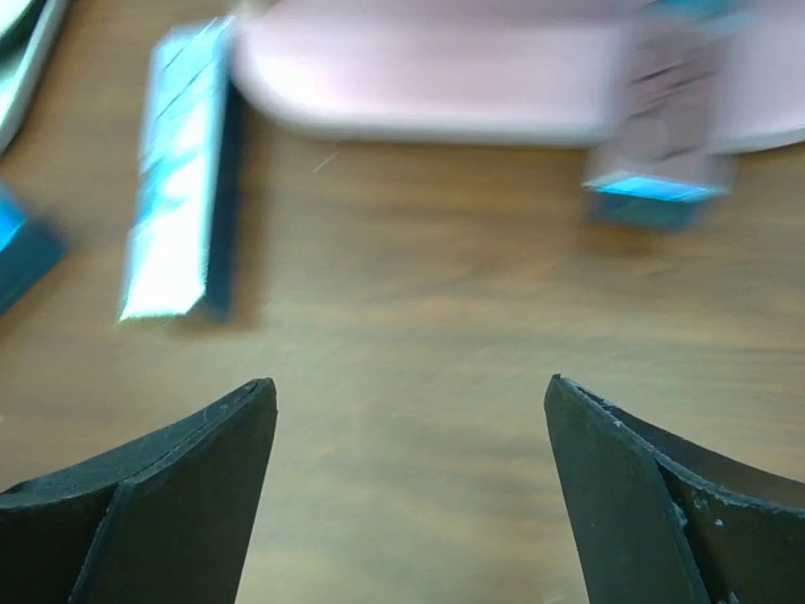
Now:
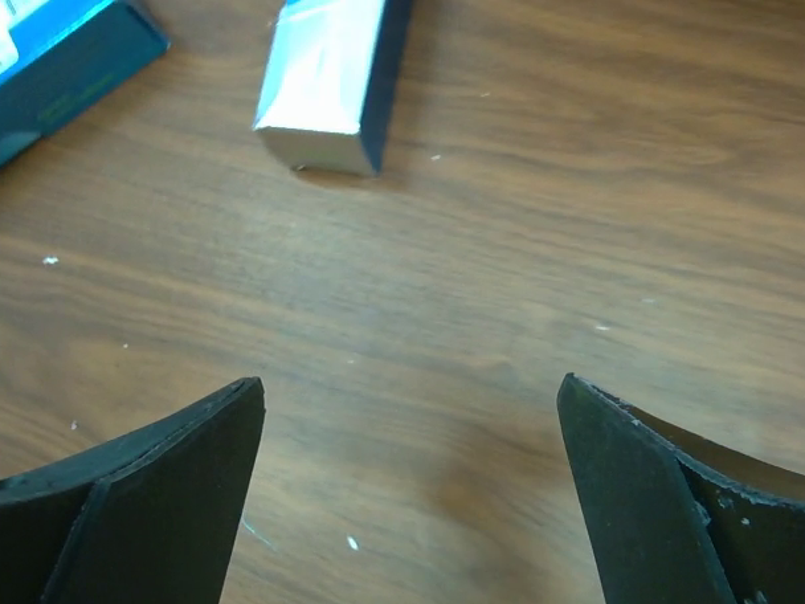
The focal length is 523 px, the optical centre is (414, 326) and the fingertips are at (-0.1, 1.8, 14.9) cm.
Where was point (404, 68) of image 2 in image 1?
[236, 244]
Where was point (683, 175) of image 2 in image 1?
[446, 290]
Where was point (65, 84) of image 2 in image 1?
out of view
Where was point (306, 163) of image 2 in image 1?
[166, 323]
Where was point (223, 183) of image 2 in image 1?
[104, 349]
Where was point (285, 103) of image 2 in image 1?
[144, 283]
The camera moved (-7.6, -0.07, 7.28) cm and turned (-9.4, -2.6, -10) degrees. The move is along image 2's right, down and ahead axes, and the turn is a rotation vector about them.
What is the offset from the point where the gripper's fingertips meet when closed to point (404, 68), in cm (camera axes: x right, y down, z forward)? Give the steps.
Match in image 1: (236, 244)
Lens distortion: small
Without the rotation = (236, 244) rotated by (9.4, 2.6, 10) degrees = (280, 126)
Disparity in x = 280 - 404 = -124 px
Pixels from centre = 280 - 414 = -134 px
Depth = (focal length × move right - pixels from centre × move ahead) / disparity = (523 × (-7.6) - (-134) × 7.28) / (-124) = (-3974.8 - (-975.52)) / (-124) = -2999.28 / (-124) = 24.2 cm
Right of the camera = (x - centre x) × depth / focal length = (404 - 414) × 24.2 / 523 = -0.5 cm
Down from the camera = (y - centre y) × depth / focal length = (68 - 326) × 24.2 / 523 = -11.9 cm
Offset = (right, down, depth) - fingertips = (-0.5, -11.9, 24.2) - (-0.1, 1.8, 14.9) = (-0.4, -13.7, 9.3) cm
Is that point where the fingertips would close? no
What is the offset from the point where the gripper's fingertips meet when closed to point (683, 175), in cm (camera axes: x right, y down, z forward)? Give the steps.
Match in image 1: (446, 290)
Lens distortion: small
Without the rotation = (446, 290) rotated by (9.4, 2.6, 10) degrees = (484, 211)
Disparity in x = 484 - 683 = -199 px
Pixels from centre = 484 - 414 = 70 px
Depth = (focal length × move right - pixels from centre × move ahead) / disparity = (523 × (-7.6) - 70 × 7.28) / (-199) = (-3974.8 - 509.6) / (-199) = -4484.4 / (-199) = 22.5 cm
Right of the camera ≈ 11.7 cm
Down from the camera ≈ -6.6 cm
Offset = (right, down, depth) - fingertips = (11.7, -6.6, 22.5) - (-0.1, 1.8, 14.9) = (11.8, -8.4, 7.6) cm
Is that point where the fingertips would close? no
